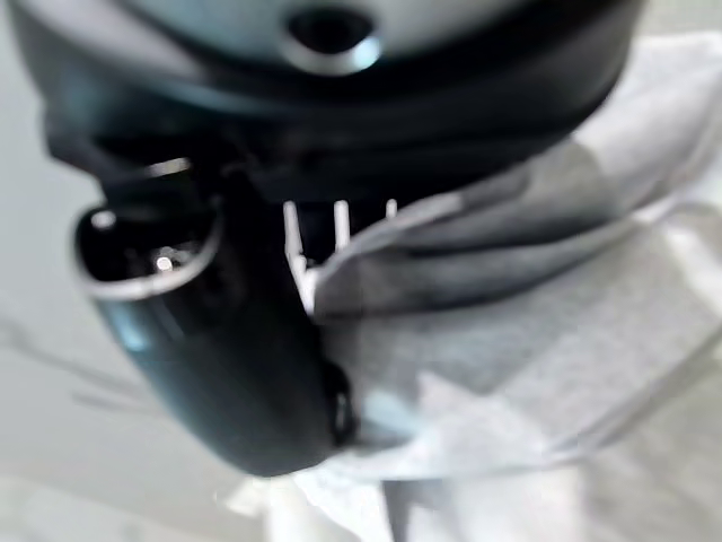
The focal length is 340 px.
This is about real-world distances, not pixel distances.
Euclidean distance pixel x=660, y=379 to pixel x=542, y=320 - 3 cm
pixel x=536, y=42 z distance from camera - 5 cm
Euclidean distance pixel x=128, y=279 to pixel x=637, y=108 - 16 cm
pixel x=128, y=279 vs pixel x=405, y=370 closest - pixel x=128, y=279
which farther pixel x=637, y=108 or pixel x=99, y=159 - pixel x=637, y=108
